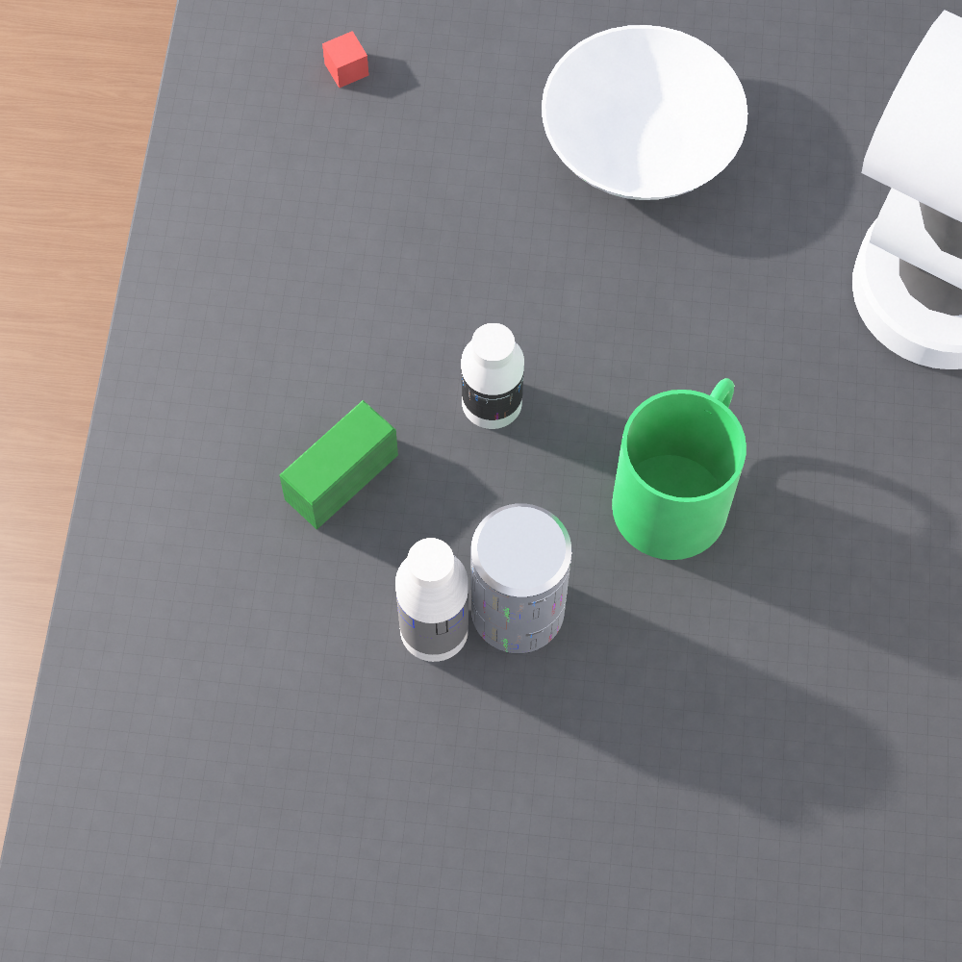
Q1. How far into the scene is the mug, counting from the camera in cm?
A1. 143 centimeters

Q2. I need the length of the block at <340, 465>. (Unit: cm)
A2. 9 centimeters

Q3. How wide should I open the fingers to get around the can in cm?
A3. 6 centimeters

